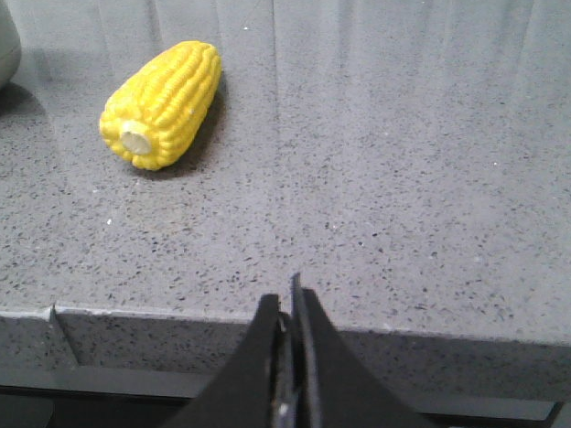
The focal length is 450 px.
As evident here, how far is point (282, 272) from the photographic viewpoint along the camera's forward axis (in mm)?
200

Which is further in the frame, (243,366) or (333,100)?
(333,100)

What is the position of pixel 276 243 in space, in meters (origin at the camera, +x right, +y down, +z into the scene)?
(-0.004, 0.014, 0.216)

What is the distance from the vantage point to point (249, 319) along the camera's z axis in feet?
0.589

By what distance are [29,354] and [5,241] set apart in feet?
0.200

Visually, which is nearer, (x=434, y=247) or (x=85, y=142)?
(x=434, y=247)

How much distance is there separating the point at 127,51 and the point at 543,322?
17.56 inches

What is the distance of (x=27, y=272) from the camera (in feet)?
0.669

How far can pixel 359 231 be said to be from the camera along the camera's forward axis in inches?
8.73

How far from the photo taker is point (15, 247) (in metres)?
0.218

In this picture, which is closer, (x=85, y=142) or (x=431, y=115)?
(x=85, y=142)

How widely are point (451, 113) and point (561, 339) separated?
197 millimetres

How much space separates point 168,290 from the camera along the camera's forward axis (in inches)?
7.62

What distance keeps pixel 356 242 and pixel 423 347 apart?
58 mm

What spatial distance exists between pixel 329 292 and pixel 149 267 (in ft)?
0.269

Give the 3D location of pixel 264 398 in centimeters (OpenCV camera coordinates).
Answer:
(-0.3, 2.8, 7.0)

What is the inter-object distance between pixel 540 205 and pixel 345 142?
11.8cm

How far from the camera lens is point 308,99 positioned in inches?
13.97

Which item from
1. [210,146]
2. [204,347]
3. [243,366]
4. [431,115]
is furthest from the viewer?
[431,115]

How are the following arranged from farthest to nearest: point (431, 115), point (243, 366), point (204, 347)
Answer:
point (431, 115) > point (204, 347) > point (243, 366)

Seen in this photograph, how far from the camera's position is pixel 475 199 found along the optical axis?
0.792ft

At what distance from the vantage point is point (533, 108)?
1.087 ft

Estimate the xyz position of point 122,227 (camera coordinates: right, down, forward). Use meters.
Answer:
(-0.083, 0.007, 0.229)
